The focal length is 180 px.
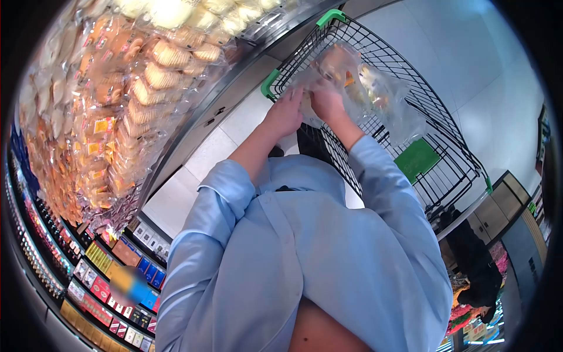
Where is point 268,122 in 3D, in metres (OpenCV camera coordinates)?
(-0.027, -0.139, 0.401)

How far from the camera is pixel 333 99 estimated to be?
1.429 feet

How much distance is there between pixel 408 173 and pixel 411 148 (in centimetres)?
12.2

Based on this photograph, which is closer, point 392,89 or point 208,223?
point 208,223

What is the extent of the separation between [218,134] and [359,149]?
49.54 inches

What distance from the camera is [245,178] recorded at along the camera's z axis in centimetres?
32.1

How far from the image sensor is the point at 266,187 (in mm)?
393

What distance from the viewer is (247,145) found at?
0.37 metres

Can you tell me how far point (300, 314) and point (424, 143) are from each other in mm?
818

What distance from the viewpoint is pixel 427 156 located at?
1.885 feet

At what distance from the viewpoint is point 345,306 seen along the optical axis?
142mm

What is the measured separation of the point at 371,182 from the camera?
0.36 metres

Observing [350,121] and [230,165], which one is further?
[350,121]

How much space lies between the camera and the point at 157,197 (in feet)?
6.03

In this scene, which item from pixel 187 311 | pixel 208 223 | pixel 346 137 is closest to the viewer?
pixel 187 311

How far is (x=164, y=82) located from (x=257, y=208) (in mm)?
297

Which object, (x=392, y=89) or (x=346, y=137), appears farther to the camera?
(x=392, y=89)

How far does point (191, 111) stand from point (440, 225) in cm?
253.2

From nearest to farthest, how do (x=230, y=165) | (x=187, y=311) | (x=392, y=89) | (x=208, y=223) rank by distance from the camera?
(x=187, y=311), (x=208, y=223), (x=230, y=165), (x=392, y=89)

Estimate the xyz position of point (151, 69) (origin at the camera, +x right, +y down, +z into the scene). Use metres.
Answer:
(-0.235, -0.207, 0.218)

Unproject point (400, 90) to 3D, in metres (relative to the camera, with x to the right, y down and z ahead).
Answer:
(0.447, -0.345, 0.497)

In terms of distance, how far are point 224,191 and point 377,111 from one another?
0.63m

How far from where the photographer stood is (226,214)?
29.4 cm
